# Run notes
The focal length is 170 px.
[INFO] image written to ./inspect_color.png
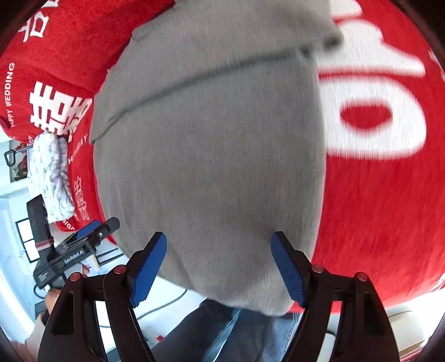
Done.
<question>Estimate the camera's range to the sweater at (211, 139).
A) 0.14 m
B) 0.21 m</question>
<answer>A</answer>
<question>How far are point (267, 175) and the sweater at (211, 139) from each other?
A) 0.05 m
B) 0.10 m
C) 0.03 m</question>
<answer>A</answer>
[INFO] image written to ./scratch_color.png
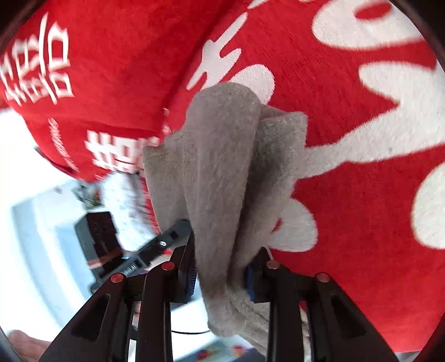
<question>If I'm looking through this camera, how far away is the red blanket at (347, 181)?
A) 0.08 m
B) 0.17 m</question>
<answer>A</answer>
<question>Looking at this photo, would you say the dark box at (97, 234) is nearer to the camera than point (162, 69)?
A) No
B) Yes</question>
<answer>B</answer>
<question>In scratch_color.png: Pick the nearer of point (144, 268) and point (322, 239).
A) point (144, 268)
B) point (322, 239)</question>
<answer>B</answer>
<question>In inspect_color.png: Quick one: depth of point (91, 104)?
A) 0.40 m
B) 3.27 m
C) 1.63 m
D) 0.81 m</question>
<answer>A</answer>
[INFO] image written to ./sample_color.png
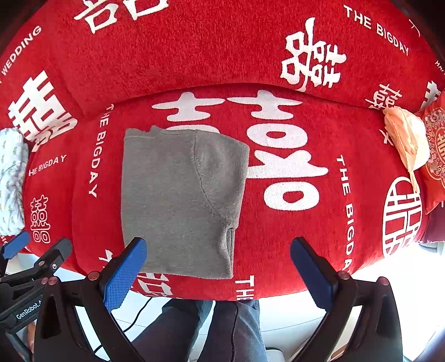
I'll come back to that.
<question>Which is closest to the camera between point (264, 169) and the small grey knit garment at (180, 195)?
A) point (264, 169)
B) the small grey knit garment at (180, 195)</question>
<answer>B</answer>
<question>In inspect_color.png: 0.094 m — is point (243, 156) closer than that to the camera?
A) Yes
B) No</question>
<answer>B</answer>
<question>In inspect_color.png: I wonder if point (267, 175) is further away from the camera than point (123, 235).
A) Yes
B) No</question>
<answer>B</answer>
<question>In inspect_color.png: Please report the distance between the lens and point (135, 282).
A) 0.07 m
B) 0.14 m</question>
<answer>A</answer>
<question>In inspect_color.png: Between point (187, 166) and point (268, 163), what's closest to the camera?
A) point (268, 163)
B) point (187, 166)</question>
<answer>A</answer>
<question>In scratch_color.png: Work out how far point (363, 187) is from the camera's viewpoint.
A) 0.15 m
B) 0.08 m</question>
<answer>B</answer>
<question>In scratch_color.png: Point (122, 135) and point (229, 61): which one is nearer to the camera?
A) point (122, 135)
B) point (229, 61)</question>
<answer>B</answer>
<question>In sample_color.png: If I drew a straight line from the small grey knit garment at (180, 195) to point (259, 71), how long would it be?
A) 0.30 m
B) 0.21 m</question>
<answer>A</answer>
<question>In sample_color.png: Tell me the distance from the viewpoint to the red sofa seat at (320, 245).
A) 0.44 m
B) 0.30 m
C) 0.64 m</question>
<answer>B</answer>
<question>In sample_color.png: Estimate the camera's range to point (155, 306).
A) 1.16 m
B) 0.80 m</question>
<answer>B</answer>
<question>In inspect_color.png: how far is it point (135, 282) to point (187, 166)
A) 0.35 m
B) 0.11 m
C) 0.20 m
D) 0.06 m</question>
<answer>B</answer>
